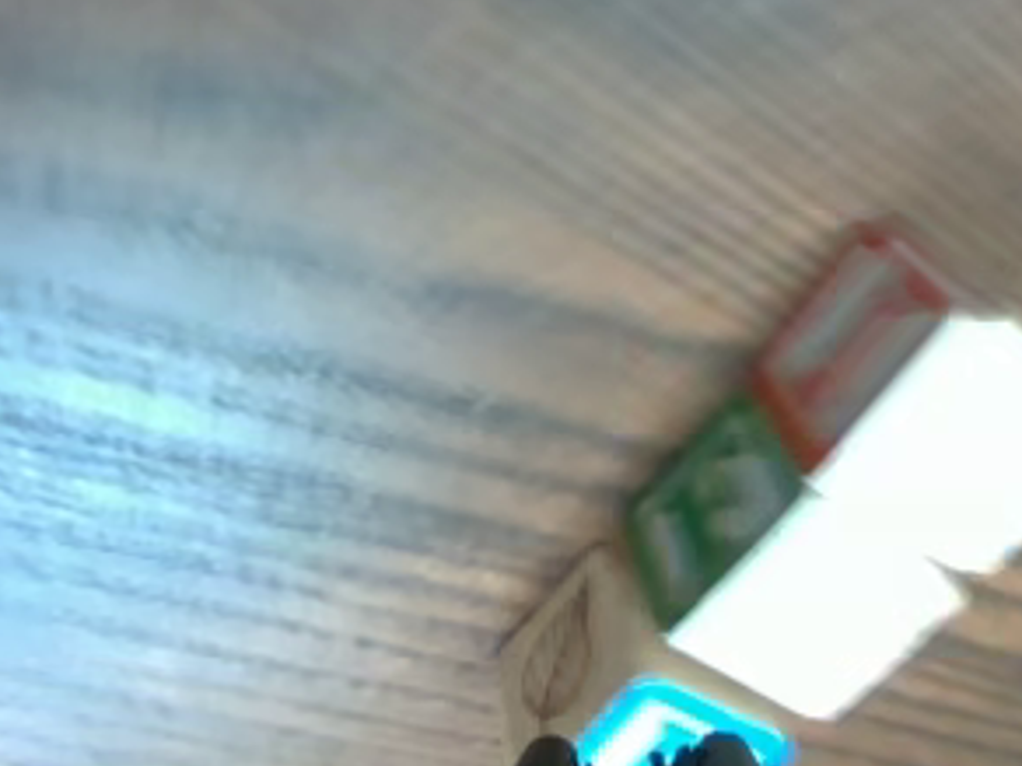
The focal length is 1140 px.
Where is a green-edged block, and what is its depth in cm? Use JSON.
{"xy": [719, 498], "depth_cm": 16.0}
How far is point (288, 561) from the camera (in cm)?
17.1
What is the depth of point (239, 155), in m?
0.14
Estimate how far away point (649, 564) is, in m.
0.17
